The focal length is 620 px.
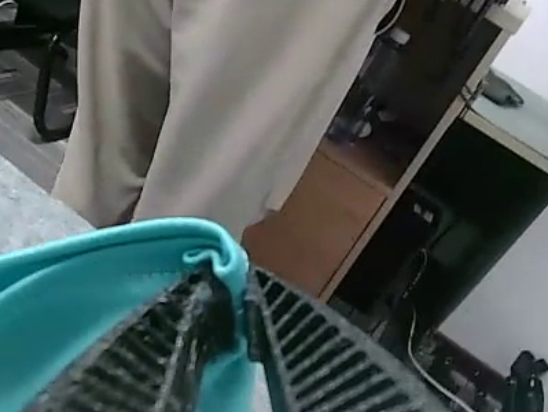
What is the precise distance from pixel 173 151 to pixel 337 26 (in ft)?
0.75

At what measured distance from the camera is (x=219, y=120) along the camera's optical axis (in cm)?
67.9

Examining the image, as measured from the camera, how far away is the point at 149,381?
0.325ft

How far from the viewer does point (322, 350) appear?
0.10 metres

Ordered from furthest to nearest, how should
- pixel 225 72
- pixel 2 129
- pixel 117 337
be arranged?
pixel 2 129 > pixel 225 72 > pixel 117 337

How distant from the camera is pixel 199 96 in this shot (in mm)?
662

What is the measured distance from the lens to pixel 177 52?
2.182ft

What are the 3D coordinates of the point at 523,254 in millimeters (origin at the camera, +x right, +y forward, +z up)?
(607, 1517, -118)

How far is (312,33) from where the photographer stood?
628 mm

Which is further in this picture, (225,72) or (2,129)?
(2,129)

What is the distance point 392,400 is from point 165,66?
660mm

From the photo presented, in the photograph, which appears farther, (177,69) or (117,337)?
(177,69)

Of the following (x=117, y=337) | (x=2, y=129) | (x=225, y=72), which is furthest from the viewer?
(x=2, y=129)

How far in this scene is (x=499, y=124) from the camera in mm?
1227

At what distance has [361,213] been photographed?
4.045ft

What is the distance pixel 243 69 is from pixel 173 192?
0.599 ft

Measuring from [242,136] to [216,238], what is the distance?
55.3 cm

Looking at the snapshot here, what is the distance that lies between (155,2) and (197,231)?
0.58 m

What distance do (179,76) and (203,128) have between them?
2.43 inches

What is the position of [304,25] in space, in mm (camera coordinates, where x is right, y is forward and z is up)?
(30, 624, 181)

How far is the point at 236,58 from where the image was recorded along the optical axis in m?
0.64

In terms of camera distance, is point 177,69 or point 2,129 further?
point 2,129

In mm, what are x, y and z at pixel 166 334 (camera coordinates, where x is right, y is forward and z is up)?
(-19, 109, -22)
